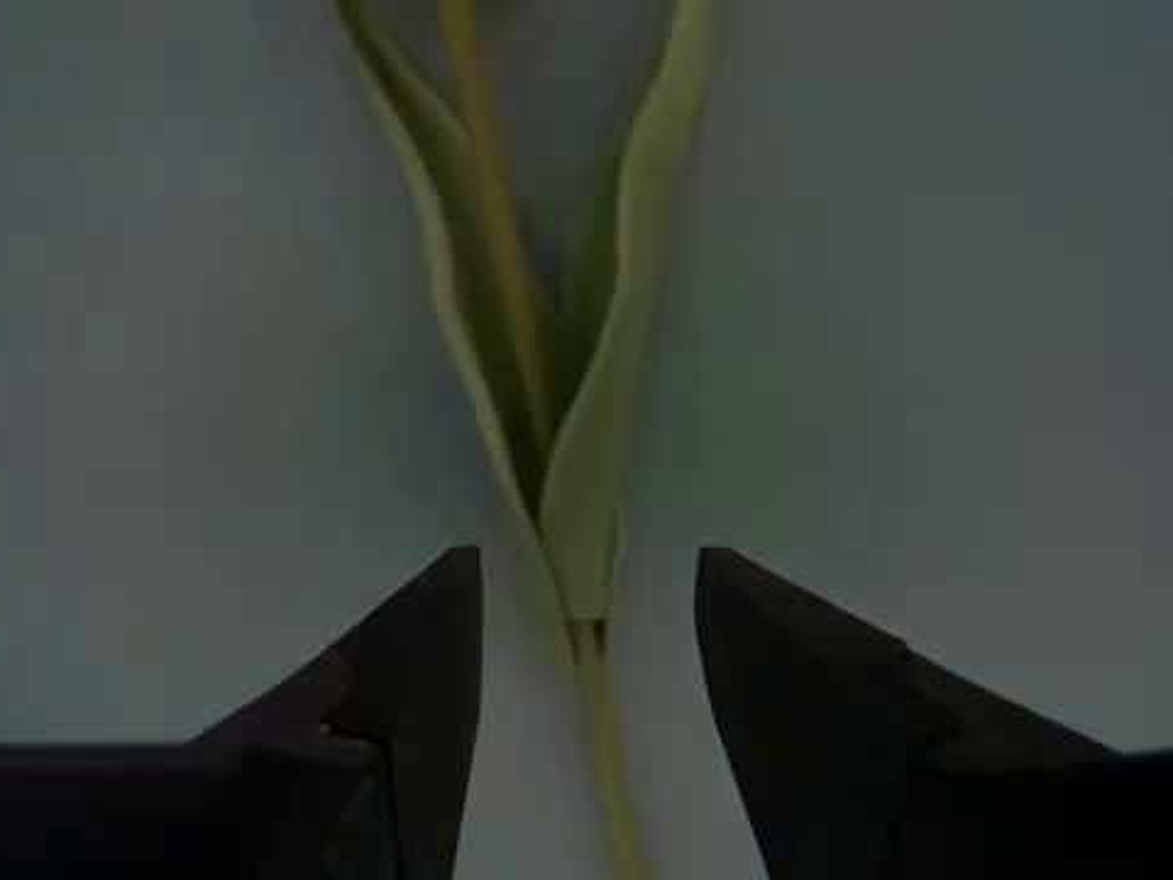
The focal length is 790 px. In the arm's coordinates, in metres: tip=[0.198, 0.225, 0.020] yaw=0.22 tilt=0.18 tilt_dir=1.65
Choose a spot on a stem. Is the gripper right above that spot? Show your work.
Stem: pixel (597, 727)
Where the gripper would land: (579, 542)
Offset right in the picture ~ 0.004 m
Offset up in the picture ~ -0.037 m
Picture right, in the arm's axes = (cos(yaw), sin(yaw)) = (cos(0.22), sin(0.22)) = (0.976, 0.218)
Picture up, in the arm's axes = (-sin(yaw), cos(yaw)) = (-0.218, 0.976)
Move = offset right * picture right + offset up * picture up = 0.004 * (0.976, 0.218) + (-0.037) * (-0.218, 0.976) = (0.012, -0.035) m
New position = tip + move = (0.198, 0.225) + (0.012, -0.035) = (0.210, 0.190) m
Length of the move = sqrt(0.012**2 + (-0.035)**2) = 0.037 m
Lined up (within 0.02 m)? 0.037 >= 0.02, so no
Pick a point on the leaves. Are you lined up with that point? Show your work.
Leaves: pixel (565, 367)
Where the gripper would land: (579, 542)
Offset right in the picture ~ -0.003 m
Offset up in the picture ~ 0.028 m
Picture right, in the arm's axes = (cos(yaw), sin(yaw)) = (cos(0.22), sin(0.22)) = (0.976, 0.218)
Picture up, in the arm's axes = (-sin(yaw), cos(yaw)) = (-0.218, 0.976)
Move = offset right * picture right + offset up * picture up = -0.003 * (0.976, 0.218) + 0.028 * (-0.218, 0.976) = (-0.009, 0.027) m
New position = tip + move = (0.198, 0.225) + (-0.009, 0.027) = (0.189, 0.252) m
Length of the move = sqrt((-0.009)**2 + 0.027**2) = 0.028 m
Lined up (within 0.02 m)? 0.028 >= 0.02, so no
